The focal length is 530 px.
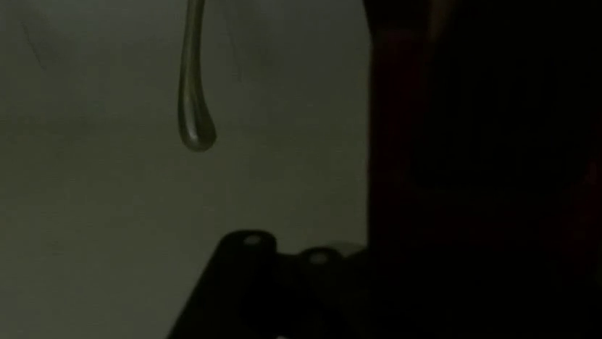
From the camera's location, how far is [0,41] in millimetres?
245

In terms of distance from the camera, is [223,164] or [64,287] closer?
[64,287]

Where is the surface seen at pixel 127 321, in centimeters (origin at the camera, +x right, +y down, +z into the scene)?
(-6.0, 5.3, 19.1)

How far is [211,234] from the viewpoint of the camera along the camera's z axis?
8.25 inches

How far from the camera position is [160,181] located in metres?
0.232

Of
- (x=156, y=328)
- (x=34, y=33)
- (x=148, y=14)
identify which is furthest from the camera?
(x=34, y=33)

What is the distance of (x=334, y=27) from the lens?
20.2 centimetres

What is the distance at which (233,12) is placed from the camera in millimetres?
208

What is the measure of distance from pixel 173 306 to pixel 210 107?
0.298ft

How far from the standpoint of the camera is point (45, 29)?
0.235m

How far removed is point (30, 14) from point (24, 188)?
75 millimetres

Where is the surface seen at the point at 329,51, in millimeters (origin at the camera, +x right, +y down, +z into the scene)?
(12, -47, 210)

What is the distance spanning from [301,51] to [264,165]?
5.1 cm

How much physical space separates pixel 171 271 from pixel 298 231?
49 mm

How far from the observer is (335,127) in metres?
0.233

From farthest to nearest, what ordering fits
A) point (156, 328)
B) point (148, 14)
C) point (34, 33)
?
1. point (34, 33)
2. point (148, 14)
3. point (156, 328)

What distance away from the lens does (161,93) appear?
0.243 metres

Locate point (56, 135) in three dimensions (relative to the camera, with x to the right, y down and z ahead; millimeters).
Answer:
(-116, -17, 264)

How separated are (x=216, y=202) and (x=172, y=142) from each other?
4.5cm

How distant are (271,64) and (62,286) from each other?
116mm

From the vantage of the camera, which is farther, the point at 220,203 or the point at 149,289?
the point at 220,203

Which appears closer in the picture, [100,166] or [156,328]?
[156,328]

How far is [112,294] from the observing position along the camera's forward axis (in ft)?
0.653
